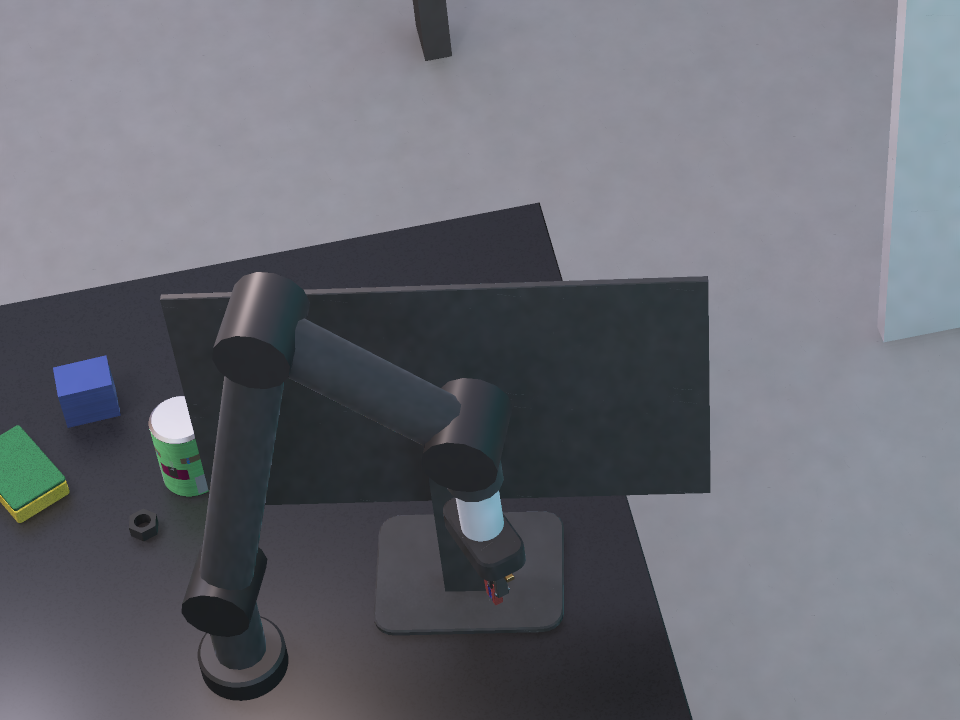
At what distance from the camera does the block at pixel x=86, y=391 appear (metres)?
Answer:
around 3.09 metres
Please report the distance between the lens and the sponge at pixel x=27, y=476. (in metres)
Answer:
around 3.04 metres
Which is the closer of the two, the can at pixel x=177, y=448 or point x=765, y=517?
Answer:
the can at pixel x=177, y=448
which of point x=206, y=525 and point x=824, y=167 does the camera see from farther away
Answer:
point x=824, y=167
